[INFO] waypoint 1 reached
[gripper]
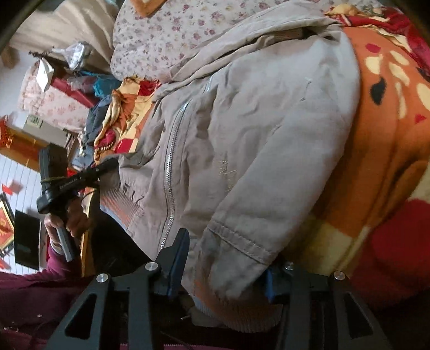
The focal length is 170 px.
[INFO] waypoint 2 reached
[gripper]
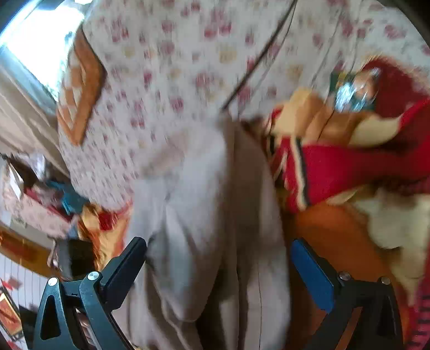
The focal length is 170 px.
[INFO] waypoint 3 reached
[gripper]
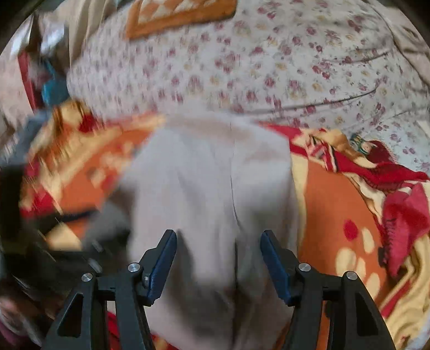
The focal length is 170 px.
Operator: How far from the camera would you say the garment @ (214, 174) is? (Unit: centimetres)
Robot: 16.7 cm.
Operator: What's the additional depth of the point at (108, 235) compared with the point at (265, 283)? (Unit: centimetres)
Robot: 3.8 cm.
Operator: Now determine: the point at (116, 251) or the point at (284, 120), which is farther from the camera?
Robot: The point at (284, 120).
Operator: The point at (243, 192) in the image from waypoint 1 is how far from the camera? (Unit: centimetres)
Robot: 9.2 cm.
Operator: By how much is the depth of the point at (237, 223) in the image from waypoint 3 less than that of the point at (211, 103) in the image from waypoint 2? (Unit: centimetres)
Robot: 12.7 cm.
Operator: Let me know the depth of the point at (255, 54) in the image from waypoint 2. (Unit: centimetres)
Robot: 18.7 cm.
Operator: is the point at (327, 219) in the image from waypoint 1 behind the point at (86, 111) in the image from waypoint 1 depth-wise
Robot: No.
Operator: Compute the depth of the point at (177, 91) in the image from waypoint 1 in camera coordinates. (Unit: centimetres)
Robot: 30.7 cm.
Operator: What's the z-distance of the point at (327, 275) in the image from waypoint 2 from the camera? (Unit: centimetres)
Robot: 6.0 cm.
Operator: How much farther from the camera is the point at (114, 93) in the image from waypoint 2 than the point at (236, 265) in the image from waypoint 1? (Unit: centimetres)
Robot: 25.5 cm.
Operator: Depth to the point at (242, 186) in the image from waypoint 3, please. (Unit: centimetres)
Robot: 14.9 cm.
